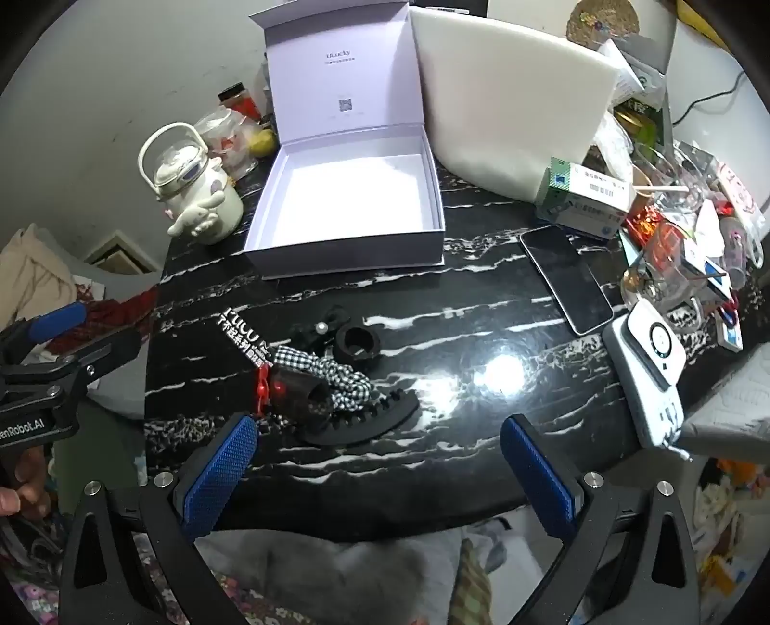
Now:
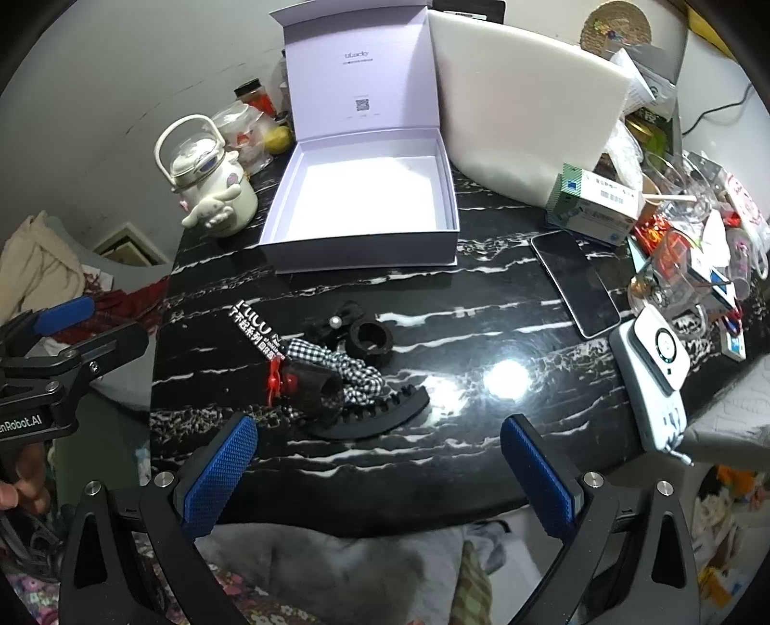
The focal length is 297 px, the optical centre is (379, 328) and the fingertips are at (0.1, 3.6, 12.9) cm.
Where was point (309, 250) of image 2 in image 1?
[294, 255]
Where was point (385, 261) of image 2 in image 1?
[372, 263]
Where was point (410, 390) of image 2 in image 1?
[399, 394]
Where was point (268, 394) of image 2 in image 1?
[257, 402]
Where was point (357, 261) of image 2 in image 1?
[343, 264]
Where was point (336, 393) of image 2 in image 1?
[324, 399]
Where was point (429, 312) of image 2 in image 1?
[417, 314]
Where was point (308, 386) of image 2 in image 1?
[296, 394]
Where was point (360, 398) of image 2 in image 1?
[349, 404]
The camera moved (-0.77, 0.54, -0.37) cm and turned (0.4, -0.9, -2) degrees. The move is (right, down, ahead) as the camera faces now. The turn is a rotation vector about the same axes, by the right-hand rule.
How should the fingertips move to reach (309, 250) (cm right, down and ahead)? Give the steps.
In image 1: (294, 255)
Lens distortion: small
With the camera's turn undone = (294, 255) rotated by (-0.4, 0.9, 2) degrees = (302, 255)
Parallax in x = 302 - 309 = -7 px, too small to triangulate
Estimated depth: about 31.9 cm
Right of the camera: about -7.9 cm
Down from the camera: about -8.7 cm
Offset = (right, down, depth) - fingertips = (-7.9, -8.7, 31.9) - (0.1, 3.6, 12.9) = (-8.0, -12.3, 19.0) cm
Between the fingers? no
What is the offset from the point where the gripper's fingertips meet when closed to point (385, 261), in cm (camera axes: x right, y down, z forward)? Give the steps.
In image 1: (372, 263)
Lens distortion: small
With the camera's turn undone = (372, 263) rotated by (-0.4, 0.9, 2) degrees = (379, 265)
Parallax in x = 379 - 385 = -6 px, too small to triangulate
Estimated depth: about 33.5 cm
Right of the camera = (x - centre x) * depth / focal length = (385 - 379) * 33.5 / 297 = 0.7 cm
Down from the camera = (y - centre y) * depth / focal length = (261 - 328) * 33.5 / 297 = -7.6 cm
Offset = (right, down, depth) - fingertips = (0.7, -7.6, 33.5) - (0.1, 3.6, 12.9) = (0.6, -11.2, 20.6) cm
Between the fingers? no
